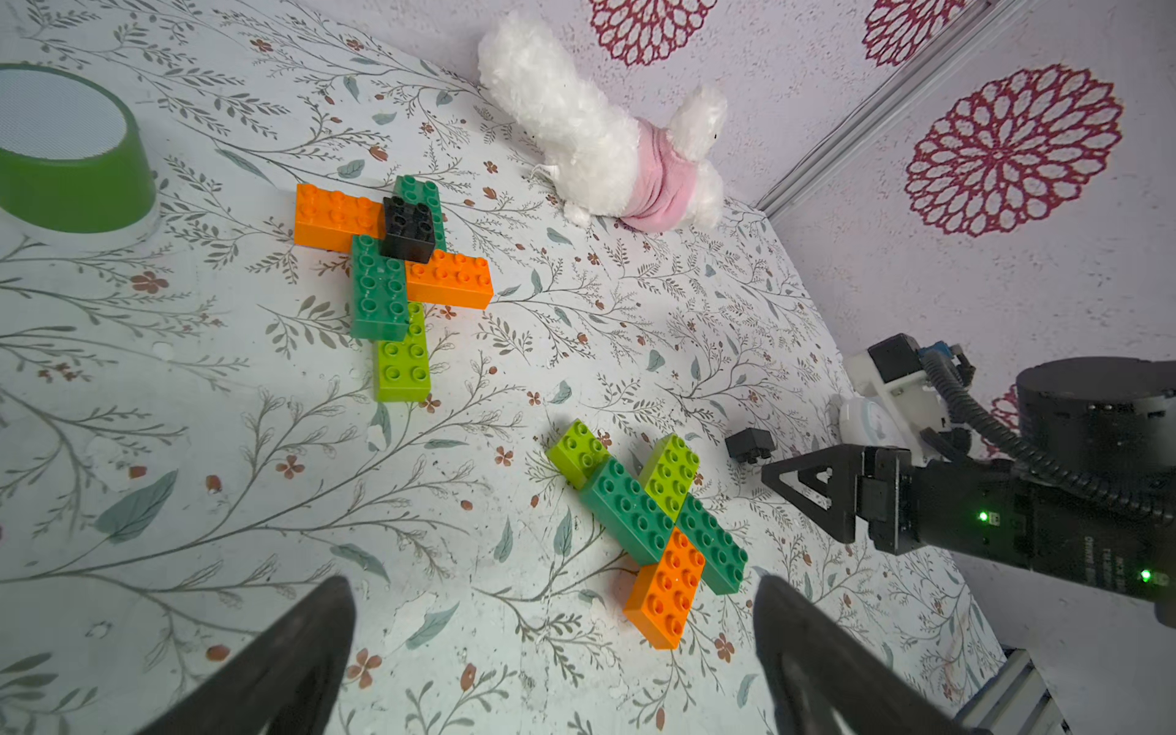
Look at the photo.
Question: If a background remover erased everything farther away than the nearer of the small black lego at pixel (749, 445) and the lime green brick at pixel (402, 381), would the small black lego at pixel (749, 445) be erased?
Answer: yes

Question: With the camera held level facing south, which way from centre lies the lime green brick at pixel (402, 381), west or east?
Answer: east

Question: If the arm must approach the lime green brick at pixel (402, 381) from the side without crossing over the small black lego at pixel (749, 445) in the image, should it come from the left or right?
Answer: left

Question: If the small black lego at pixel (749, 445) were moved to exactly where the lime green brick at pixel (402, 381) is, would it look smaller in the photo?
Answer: no

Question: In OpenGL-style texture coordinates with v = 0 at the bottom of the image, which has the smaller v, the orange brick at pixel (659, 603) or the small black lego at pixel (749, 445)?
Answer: the orange brick

